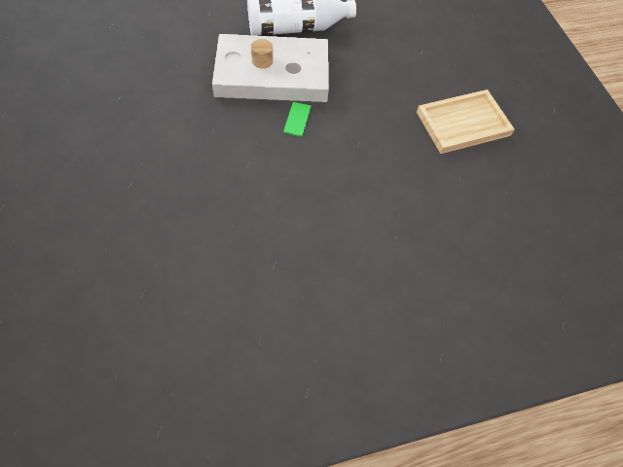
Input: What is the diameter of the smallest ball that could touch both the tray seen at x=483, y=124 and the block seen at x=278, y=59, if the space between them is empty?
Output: around 6.2 in
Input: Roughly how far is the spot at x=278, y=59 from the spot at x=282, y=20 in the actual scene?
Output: around 3.3 in
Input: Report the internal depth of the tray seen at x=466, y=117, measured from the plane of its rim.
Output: around 0.3 in
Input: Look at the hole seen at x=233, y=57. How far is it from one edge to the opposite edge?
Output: around 1.1 in
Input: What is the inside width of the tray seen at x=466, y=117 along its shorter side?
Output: around 3.1 in
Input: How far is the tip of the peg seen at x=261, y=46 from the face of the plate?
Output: around 1.2 in
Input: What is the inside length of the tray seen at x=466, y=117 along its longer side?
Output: around 4.7 in
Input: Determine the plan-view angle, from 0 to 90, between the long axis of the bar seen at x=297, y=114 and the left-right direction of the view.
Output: around 78°
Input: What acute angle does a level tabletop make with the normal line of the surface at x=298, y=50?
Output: around 90°
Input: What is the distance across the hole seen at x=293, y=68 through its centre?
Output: around 1.1 in
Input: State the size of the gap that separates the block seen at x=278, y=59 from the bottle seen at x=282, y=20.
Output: around 0.5 in
